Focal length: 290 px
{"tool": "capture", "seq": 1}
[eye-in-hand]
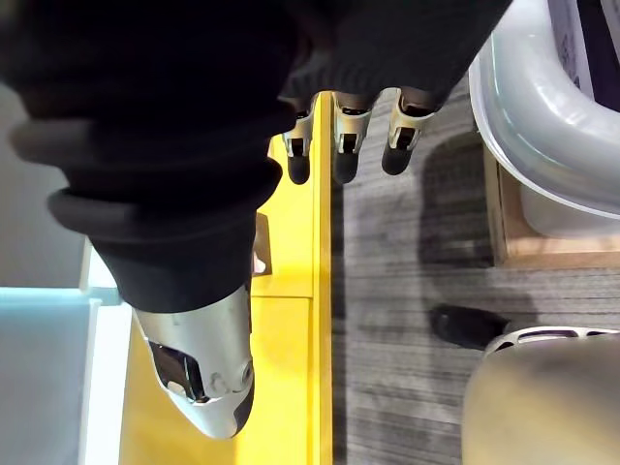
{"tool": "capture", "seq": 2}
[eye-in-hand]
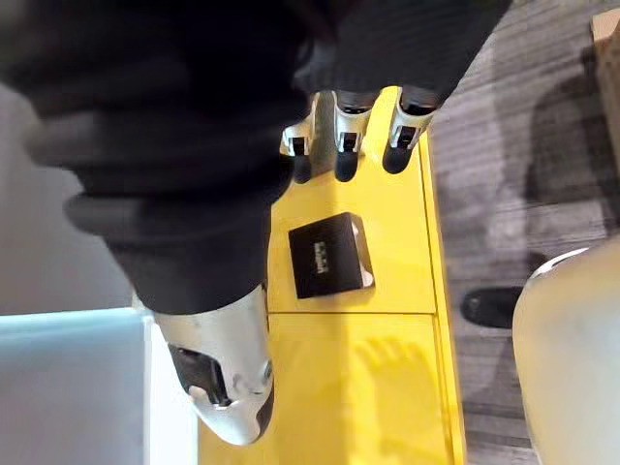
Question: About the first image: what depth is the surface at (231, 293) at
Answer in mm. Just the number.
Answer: 67

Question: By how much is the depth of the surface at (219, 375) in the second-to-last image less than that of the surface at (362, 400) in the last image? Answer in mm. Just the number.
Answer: 316

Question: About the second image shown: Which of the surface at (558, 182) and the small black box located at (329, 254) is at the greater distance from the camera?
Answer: surface at (558, 182)

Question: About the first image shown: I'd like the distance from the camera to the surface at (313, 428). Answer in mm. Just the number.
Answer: 410

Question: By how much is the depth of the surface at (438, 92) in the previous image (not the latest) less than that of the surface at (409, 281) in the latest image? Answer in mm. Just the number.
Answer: 301

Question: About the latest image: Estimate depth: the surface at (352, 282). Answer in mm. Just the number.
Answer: 398

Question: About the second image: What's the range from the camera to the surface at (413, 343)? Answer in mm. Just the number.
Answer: 368

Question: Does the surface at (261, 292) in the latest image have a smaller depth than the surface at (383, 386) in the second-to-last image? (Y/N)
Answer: Y

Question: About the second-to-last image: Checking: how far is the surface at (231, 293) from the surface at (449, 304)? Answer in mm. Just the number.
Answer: 567

